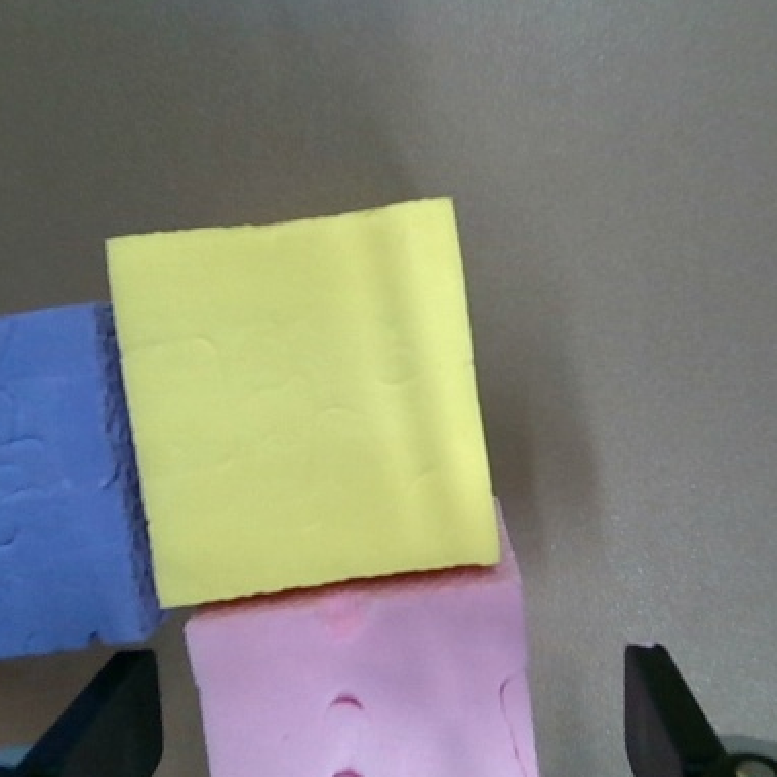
Q: After mirroring the image left-to-right, which would appear higher, the yellow cube seen at [302, 390] or the pink block seen at [370, 708]?
A: The yellow cube
Q: In a top-to-bottom list of what's in the photo, would the yellow cube seen at [302, 390] be placed after the pink block seen at [370, 708]?
A: No
